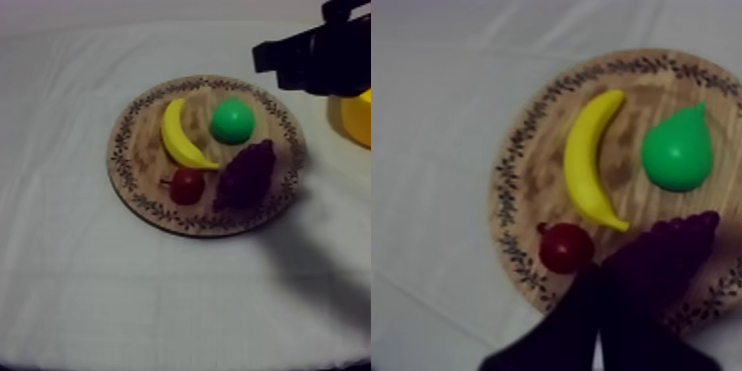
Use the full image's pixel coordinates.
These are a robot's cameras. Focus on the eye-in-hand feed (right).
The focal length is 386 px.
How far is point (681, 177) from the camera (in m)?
0.329
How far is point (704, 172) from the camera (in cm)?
33.4
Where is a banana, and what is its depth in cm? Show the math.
Pixel: (587, 163)
Endpoints: (592, 98), (597, 223)
Span in the image = √((597 - 592)² + (223 - 98)²) = 125 px
True span ≈ 12.4 cm
Distance from the camera = focal length · true span / span in the image = 386 · 12.4 / 125 = 38.3 cm
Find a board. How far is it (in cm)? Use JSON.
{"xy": [504, 187], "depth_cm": 39.7}
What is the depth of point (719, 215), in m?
0.343
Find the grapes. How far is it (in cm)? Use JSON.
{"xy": [666, 252], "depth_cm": 30.2}
